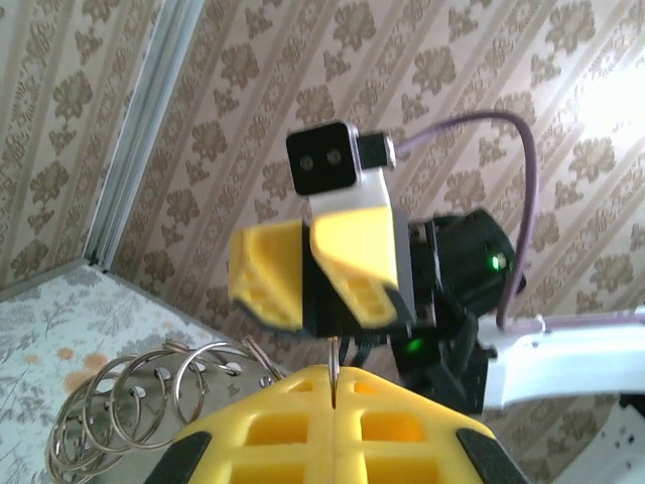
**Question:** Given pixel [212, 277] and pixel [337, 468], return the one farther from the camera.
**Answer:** Pixel [212, 277] sits farther back.

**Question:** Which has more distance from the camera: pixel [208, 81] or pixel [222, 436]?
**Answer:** I think pixel [208, 81].

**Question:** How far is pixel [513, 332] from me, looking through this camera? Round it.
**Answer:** Roughly 31 cm.

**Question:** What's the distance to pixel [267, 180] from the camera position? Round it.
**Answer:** Roughly 69 cm.

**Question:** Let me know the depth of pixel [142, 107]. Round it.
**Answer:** Roughly 66 cm.

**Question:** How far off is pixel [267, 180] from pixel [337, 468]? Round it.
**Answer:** Estimated: 66 cm.

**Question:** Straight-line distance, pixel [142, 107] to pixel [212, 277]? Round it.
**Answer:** About 33 cm, straight-line.

